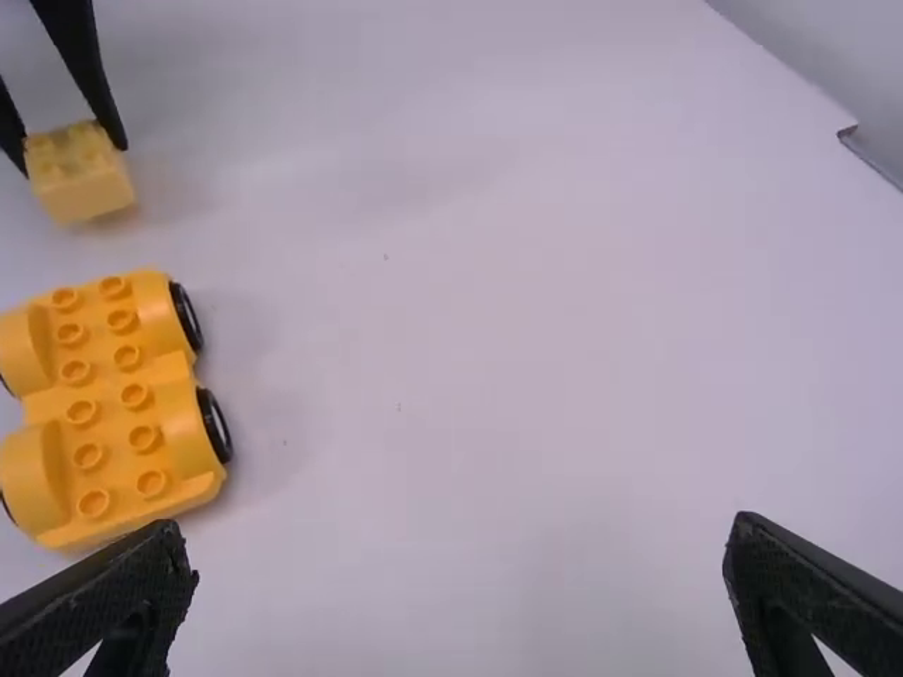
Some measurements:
Measured from the fingertips in the gripper frame, the held yellow block seen at [78, 177] lies 15.3 cm left, 3.7 cm up and 15.7 cm forward.
